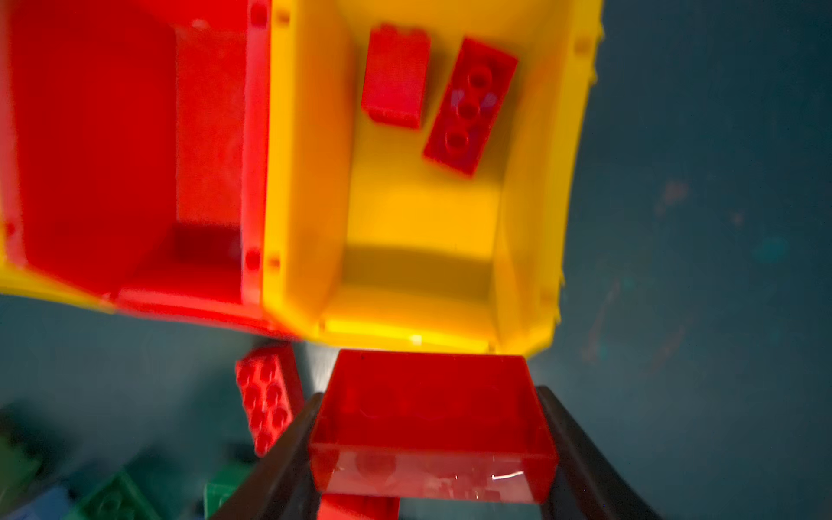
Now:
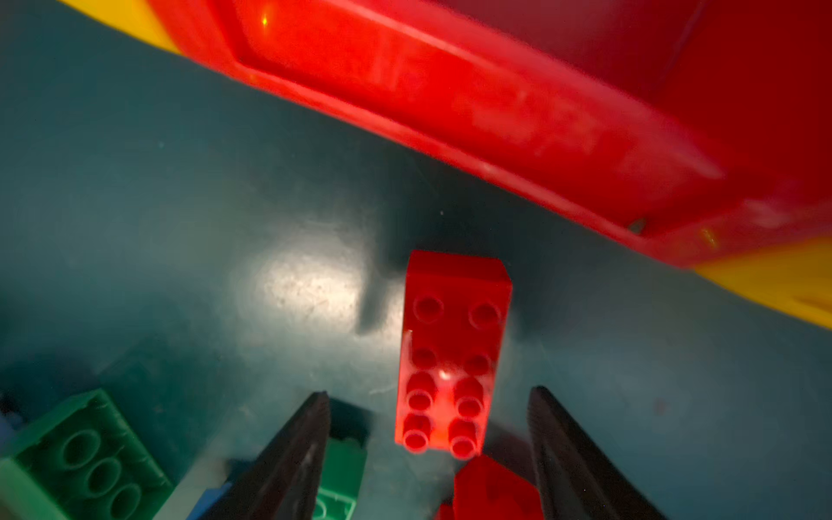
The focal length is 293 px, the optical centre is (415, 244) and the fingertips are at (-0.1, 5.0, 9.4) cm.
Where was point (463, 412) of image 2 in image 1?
[273, 424]
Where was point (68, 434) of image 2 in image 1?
[103, 501]
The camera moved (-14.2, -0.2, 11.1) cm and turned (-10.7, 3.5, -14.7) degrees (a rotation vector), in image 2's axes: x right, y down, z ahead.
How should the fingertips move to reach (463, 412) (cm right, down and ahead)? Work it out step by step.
Match in image 1: (273, 424)
Lens distortion: small
With the camera's turn undone = (273, 424) rotated by (10.7, -3.5, 14.7) degrees = (230, 320)
Disparity in x = 230 - 463 = -233 px
Pixels from centre = 230 - 415 = -185 px
Depth = (focal length · move right - pixels from centre · move ahead) / disparity = (293 · (-14.2) - (-185) · 11.1) / (-233) = (-4160.6 - (-2053.5)) / (-233) = -2107.1 / (-233) = 9.0 cm
Right of the camera ≈ 1.5 cm
Down from the camera ≈ 4.9 cm
Offset = (right, down, depth) - fingertips = (1.5, 4.9, 9.0) - (-0.1, 5.0, 9.4) = (1.6, -0.1, -0.4) cm
Between the fingers? yes
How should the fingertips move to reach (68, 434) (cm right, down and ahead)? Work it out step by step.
Match in image 1: (103, 501)
Lens distortion: small, but non-square pixels can throw off triangulation
Estimated depth ≈ 12.3 cm
Right of the camera ≈ -14.6 cm
Down from the camera ≈ 7.5 cm
Offset = (right, down, depth) - fingertips = (-14.6, 7.5, 12.3) - (-0.1, 5.0, 9.4) = (-14.5, 2.5, 2.9) cm
Between the fingers? no
